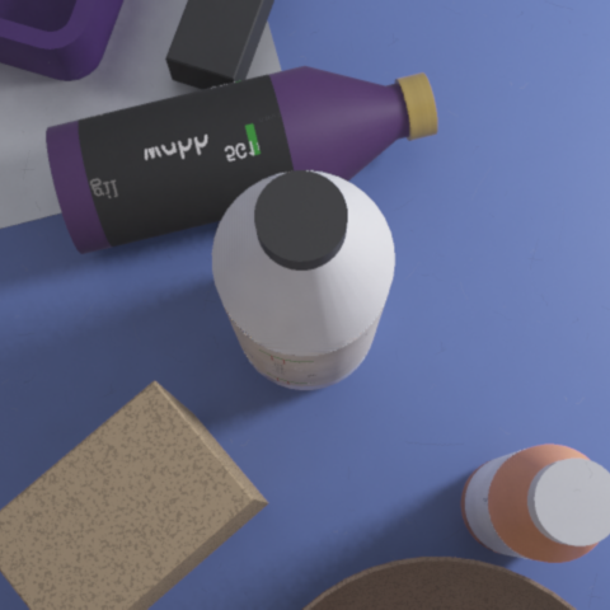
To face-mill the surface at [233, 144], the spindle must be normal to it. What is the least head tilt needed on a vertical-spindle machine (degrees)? 14°
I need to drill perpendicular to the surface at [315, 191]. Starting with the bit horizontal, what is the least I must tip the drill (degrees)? 90°
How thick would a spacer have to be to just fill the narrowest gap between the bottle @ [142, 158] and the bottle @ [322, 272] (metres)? 0.02 meters
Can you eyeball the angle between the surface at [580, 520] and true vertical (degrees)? 90°
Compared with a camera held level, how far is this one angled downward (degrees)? 79°
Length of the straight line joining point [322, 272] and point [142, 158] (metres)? 0.15 meters
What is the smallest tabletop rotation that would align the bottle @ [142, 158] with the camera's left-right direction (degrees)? 14°
